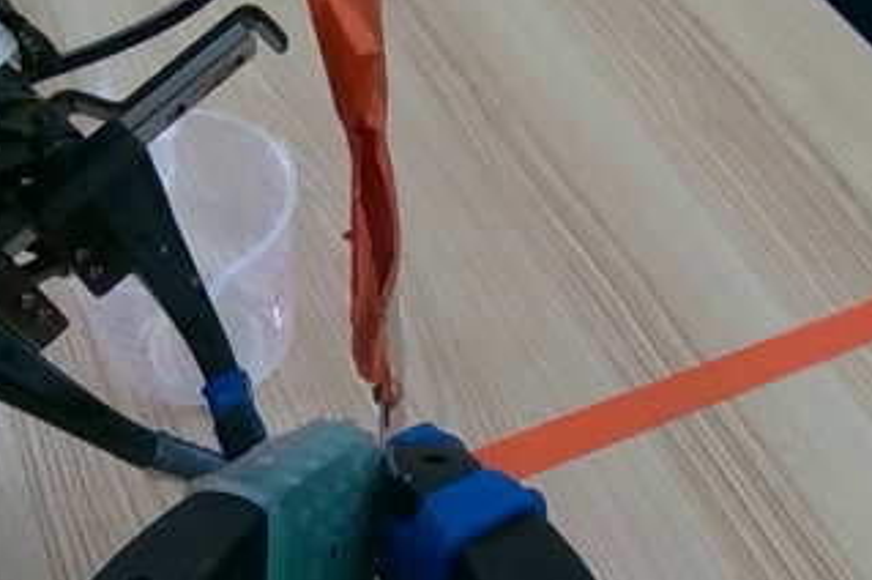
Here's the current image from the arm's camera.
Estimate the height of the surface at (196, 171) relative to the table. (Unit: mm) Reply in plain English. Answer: It's 60mm up.
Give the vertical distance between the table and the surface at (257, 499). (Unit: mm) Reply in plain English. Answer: It's 279mm up.
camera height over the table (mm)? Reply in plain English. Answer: The camera is at 369mm.
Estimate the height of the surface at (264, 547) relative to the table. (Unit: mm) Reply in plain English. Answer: Its height is 279mm.
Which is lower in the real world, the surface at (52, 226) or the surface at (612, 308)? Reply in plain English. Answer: It's the surface at (612, 308).
